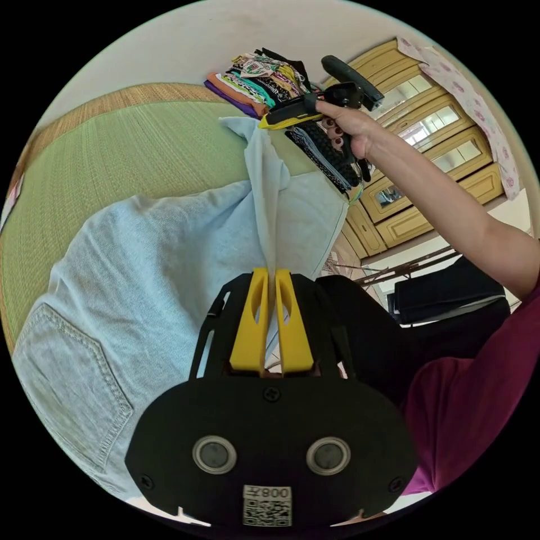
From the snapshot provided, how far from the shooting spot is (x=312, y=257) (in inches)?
17.92

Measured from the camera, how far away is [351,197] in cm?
96.9

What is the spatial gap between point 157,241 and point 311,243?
403 mm

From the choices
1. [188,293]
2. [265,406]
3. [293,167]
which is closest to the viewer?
[265,406]

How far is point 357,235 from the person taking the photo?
7.735 feet

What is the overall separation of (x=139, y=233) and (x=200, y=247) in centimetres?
11.3

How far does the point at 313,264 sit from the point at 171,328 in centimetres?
38.0

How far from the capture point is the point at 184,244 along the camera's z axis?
0.836ft

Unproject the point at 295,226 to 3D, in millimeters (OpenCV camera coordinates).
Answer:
(67, -141, 449)

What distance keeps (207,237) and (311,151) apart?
36.45 inches

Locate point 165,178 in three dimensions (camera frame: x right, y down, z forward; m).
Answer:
(-0.262, -0.236, 0.288)

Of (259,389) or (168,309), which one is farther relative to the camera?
(168,309)

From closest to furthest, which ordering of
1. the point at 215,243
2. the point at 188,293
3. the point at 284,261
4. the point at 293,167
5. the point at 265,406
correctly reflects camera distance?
1. the point at 265,406
2. the point at 188,293
3. the point at 215,243
4. the point at 284,261
5. the point at 293,167

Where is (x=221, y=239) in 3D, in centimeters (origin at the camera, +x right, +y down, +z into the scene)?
(-10.2, -7.1, 30.5)

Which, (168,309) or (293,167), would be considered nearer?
(168,309)

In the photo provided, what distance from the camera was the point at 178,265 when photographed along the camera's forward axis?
0.24 m

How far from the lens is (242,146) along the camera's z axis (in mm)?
491

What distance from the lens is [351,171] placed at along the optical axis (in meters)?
0.76

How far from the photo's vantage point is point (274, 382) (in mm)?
51

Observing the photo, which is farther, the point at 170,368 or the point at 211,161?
the point at 211,161

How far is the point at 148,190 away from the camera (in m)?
0.26

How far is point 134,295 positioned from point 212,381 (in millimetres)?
237

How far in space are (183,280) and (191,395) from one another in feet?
0.75
